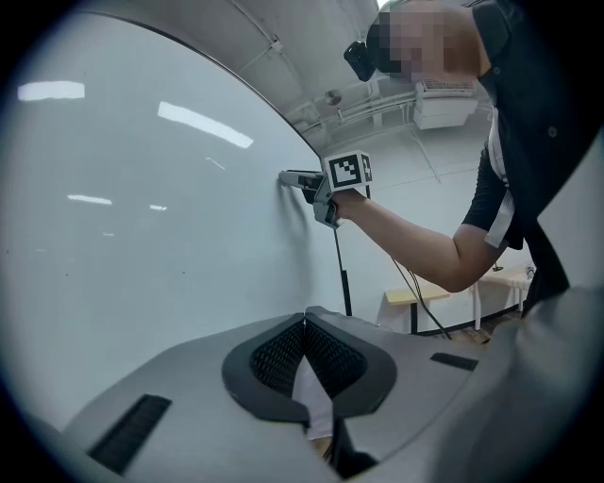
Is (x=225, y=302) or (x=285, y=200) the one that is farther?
(x=285, y=200)

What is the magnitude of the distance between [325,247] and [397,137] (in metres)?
2.510

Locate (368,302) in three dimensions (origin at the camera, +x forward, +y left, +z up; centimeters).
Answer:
(176.5, -89.7, -84.4)

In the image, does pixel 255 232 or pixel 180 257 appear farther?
pixel 255 232

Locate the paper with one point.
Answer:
(314,402)

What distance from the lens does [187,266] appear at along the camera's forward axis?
0.454ft

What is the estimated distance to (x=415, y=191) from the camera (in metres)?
1.601

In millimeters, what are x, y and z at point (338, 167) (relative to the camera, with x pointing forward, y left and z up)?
(234, -63, 132)

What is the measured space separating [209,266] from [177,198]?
0.095m

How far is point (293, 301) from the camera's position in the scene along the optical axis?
0.285 metres

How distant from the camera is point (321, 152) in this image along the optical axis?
223.9 centimetres

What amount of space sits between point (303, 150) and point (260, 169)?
1.049 ft

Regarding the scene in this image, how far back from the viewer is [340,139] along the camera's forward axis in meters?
2.039

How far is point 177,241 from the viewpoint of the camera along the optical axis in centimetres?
13.4

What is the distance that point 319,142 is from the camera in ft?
6.700

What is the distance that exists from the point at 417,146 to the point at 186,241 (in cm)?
275.3

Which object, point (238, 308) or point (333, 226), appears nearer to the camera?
point (238, 308)

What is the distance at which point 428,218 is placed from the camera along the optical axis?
4.935ft
